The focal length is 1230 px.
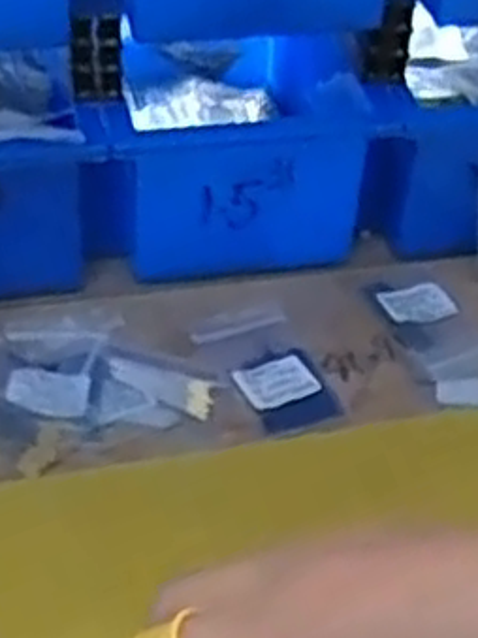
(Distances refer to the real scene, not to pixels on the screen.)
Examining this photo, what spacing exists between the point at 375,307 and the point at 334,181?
56 mm

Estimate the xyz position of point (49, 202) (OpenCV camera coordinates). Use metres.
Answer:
(-0.072, -0.045, 0.474)

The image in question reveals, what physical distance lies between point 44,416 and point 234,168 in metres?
0.120

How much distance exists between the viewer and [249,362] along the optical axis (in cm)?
48.0

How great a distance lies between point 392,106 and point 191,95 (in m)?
0.134

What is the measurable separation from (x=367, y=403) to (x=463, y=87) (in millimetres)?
166

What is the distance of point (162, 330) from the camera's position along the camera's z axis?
0.488m

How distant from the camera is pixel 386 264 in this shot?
530 millimetres

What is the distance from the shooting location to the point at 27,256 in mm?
488

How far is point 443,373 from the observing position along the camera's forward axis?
484mm

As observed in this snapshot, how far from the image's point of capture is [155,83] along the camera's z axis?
1.979ft

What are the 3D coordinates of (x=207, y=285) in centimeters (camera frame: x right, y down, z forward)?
(-1.3, -1.4, 50.9)

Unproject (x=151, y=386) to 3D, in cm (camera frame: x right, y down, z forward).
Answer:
(-3.3, 2.6, 46.6)

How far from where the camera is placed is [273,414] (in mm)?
462

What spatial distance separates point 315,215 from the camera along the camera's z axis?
0.504 m

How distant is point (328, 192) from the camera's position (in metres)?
0.497

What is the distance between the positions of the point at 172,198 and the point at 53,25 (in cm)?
8.5
